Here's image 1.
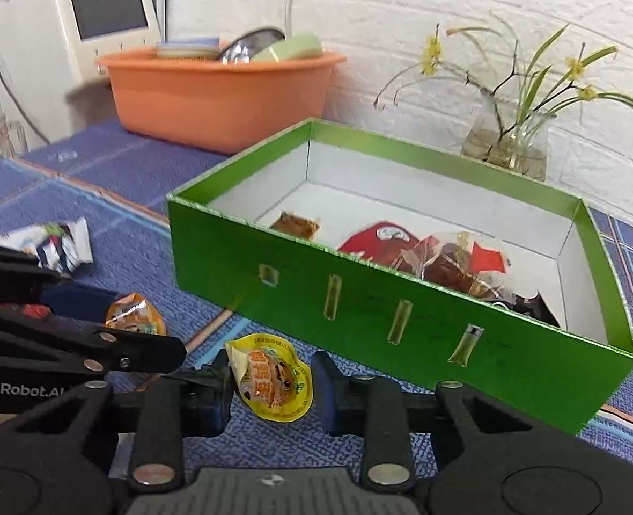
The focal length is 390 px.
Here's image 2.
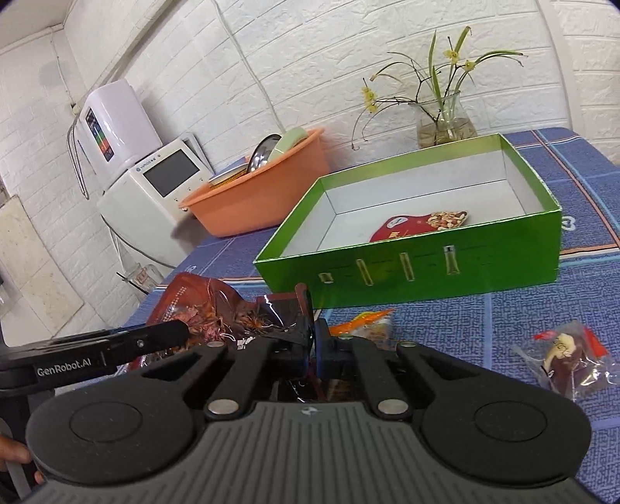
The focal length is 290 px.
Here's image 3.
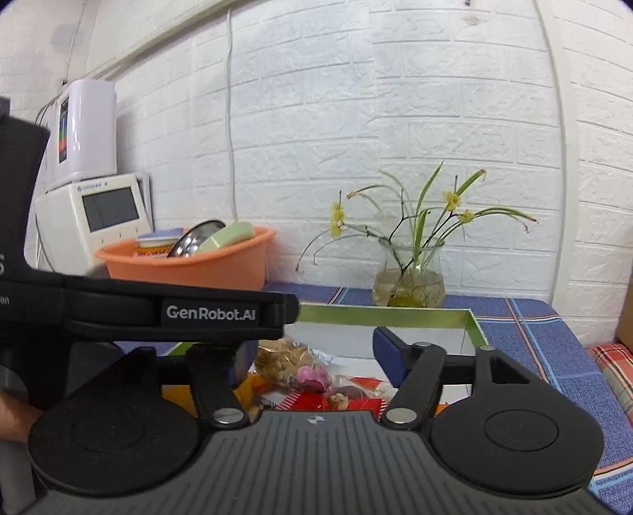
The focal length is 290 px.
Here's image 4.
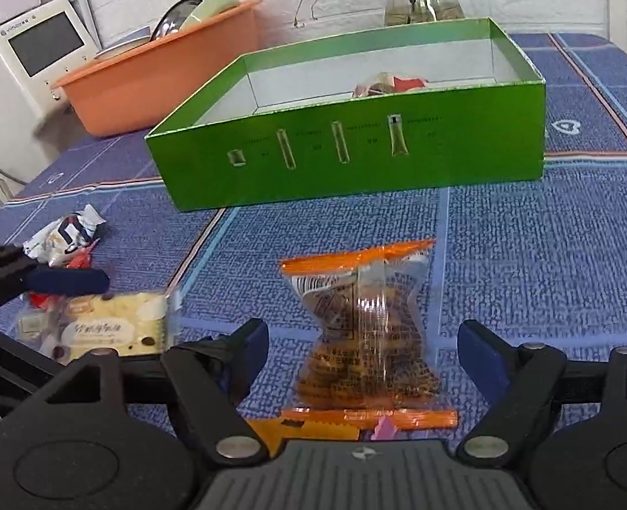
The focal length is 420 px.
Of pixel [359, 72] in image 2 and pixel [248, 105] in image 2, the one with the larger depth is pixel [248, 105] in image 2.
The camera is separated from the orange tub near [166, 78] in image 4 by 19 in.
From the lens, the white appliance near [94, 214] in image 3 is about 22 in away.
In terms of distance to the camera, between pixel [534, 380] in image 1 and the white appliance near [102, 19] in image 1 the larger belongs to the white appliance near [102, 19] in image 1.
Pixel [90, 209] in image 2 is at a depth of 35 in.
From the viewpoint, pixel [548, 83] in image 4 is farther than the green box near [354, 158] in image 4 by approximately 4 in.
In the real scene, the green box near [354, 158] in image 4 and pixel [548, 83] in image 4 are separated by 10 in, point to point.
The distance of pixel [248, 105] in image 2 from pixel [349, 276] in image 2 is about 24 in.
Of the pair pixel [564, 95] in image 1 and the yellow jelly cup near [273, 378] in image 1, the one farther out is pixel [564, 95] in image 1.
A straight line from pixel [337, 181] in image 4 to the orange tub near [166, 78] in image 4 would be 13 in long.
